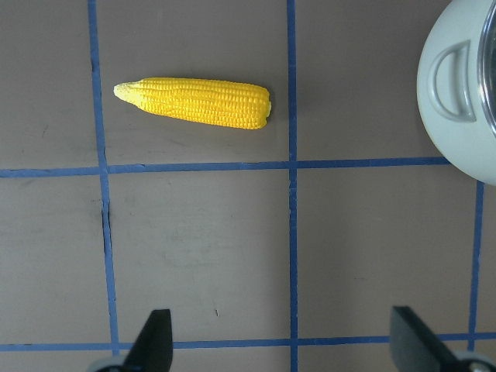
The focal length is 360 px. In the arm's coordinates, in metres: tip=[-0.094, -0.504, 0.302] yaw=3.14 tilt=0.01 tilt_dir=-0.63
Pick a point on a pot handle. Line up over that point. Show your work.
Pot handle: at (460, 48)
Going straight down, the gripper lands at: (261, 208)
Gap right in the image ≈ 0.180 m
Gap up in the image ≈ 0.164 m
Image right, in the arm's axes = (cos(yaw), sin(yaw)) = (cos(3.14), sin(3.14)) = (-1.000, 0.002)
Image up, in the arm's axes = (-sin(yaw), cos(yaw)) = (-0.002, -1.000)
Move = gap right × image right + gap up × image up = 0.180 × (-1.000, 0.002) + 0.164 × (-0.002, -1.000) = (-0.180, -0.164) m
Goal = tip + move = (-0.094, -0.504) + (-0.180, -0.164) = (-0.274, -0.668) m
Length of the move = √((-0.180)² + (-0.164)²) = 0.244 m
Lined up already (within 0.02 m)? 0.244 ≥ 0.02, so no
